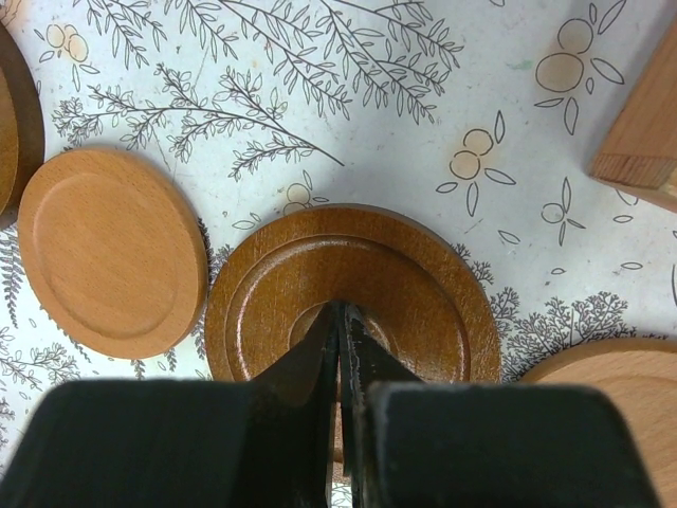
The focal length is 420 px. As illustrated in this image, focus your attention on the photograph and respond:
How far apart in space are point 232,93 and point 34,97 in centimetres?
8.6

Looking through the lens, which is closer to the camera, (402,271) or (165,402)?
(165,402)

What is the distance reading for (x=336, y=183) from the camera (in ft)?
0.474

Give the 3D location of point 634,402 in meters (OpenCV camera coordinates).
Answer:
(0.095, 0.047, 0.133)

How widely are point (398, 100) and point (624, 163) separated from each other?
0.218 feet

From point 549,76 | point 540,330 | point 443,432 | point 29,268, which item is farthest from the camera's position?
point 29,268

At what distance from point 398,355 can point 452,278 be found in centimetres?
3.4

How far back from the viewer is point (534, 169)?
128 mm

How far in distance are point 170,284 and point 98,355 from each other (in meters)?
0.065

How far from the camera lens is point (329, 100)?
5.42 inches

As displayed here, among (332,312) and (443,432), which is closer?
(443,432)

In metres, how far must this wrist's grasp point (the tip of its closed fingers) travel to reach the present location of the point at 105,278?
0.102

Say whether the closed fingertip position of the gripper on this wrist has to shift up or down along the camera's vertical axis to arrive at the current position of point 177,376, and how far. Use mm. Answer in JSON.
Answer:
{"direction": "down", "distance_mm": 34}

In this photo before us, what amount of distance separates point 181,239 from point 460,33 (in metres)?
0.119

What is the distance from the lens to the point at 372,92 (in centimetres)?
13.4

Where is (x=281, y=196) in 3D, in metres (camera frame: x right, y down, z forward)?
(-0.022, -0.023, 0.151)

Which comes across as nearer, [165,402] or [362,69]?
[165,402]

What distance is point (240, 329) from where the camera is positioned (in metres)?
0.159

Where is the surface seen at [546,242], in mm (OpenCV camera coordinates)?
(66, -5, 133)

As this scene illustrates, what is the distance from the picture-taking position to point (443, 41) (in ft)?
0.410

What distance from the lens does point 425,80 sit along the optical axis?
129mm

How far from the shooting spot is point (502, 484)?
0.029 metres

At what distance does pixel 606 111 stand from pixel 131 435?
140 mm

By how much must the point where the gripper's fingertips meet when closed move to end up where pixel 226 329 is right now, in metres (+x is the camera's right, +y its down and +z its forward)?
(-0.044, 0.009, 0.010)

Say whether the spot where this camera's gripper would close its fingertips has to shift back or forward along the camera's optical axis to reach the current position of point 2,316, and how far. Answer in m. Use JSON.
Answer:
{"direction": "forward", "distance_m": 0.053}

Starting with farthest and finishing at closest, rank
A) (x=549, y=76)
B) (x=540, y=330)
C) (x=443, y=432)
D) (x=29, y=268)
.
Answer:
(x=29, y=268) → (x=540, y=330) → (x=549, y=76) → (x=443, y=432)

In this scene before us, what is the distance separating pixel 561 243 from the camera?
0.132m
